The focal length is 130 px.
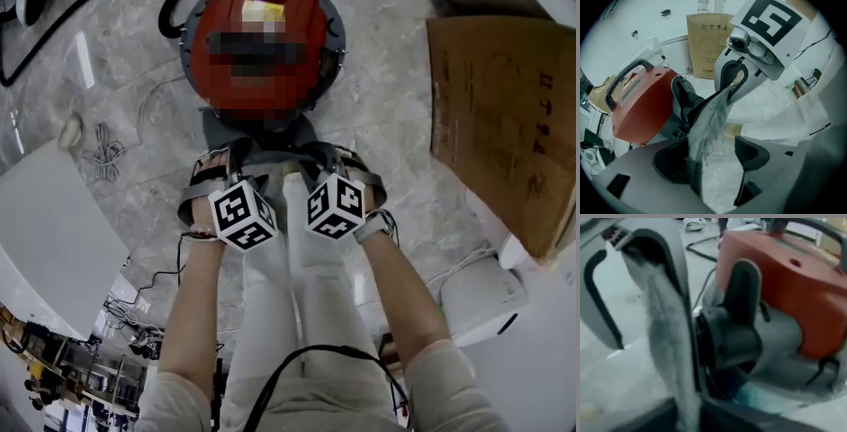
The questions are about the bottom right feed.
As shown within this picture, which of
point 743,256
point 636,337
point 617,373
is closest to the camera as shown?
point 743,256

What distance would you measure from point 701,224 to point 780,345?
108.79 inches

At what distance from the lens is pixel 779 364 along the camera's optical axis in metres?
0.12

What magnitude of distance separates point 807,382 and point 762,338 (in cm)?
7.6

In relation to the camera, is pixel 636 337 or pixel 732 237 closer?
pixel 732 237

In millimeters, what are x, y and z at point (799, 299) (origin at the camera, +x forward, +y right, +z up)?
(97, 67, 19)

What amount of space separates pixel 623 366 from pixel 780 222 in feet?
2.14

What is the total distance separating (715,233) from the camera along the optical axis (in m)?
2.02

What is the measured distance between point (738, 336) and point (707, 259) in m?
1.28

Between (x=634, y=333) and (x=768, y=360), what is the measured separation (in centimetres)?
64.9

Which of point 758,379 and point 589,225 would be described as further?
point 758,379

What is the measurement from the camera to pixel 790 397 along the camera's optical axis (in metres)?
0.13

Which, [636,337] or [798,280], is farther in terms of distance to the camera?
[636,337]

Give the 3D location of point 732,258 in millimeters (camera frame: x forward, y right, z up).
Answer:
(142, 23, 73)

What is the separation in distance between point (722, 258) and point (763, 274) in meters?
0.08

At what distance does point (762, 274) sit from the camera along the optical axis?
10.9 centimetres

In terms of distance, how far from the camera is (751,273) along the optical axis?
3.35 inches

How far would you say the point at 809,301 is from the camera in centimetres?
9.5

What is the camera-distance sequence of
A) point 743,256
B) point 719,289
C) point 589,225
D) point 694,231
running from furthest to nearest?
point 694,231 > point 719,289 > point 743,256 > point 589,225

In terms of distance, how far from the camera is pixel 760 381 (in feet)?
0.44

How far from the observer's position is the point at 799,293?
0.10 meters

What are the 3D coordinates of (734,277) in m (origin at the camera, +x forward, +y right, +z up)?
(0.097, 0.016, 0.035)

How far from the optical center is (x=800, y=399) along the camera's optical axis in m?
0.13
